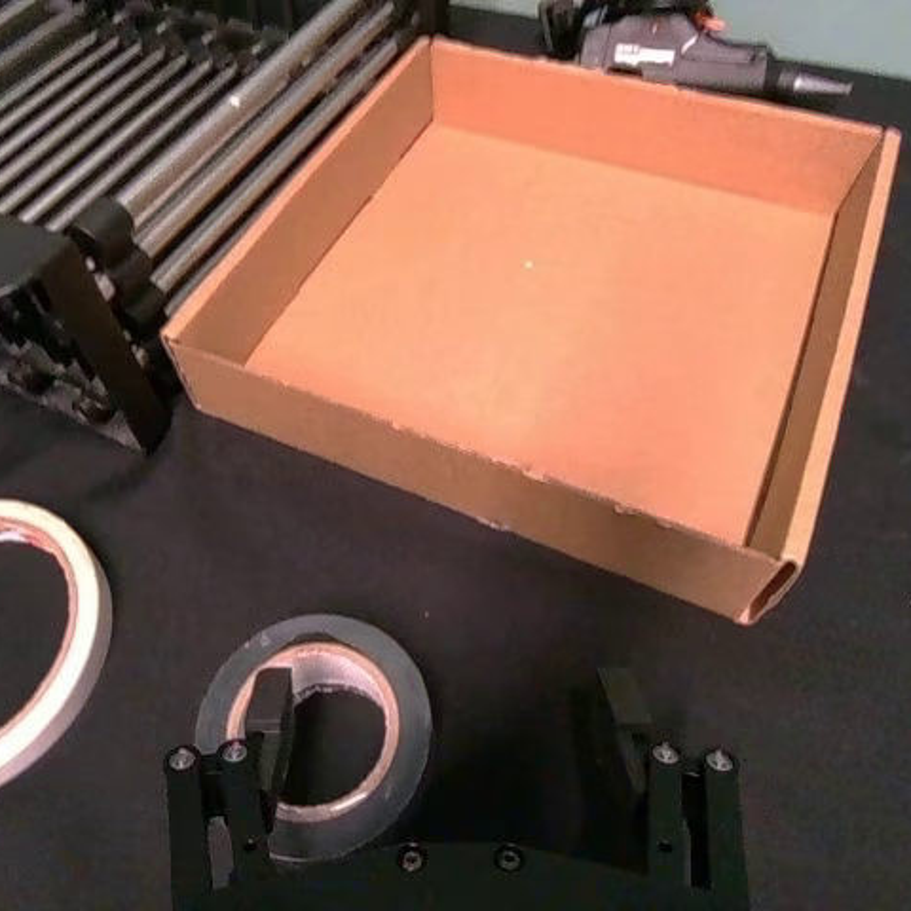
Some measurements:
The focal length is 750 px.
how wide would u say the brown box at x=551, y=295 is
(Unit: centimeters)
About 20.2 cm across.
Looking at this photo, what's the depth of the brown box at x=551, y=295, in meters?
It's roughly 0.296 m from the lens.
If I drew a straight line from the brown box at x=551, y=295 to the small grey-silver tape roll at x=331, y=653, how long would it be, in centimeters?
I'd say 16.8 cm.
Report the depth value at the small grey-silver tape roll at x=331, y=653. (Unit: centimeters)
About 20.7 cm.
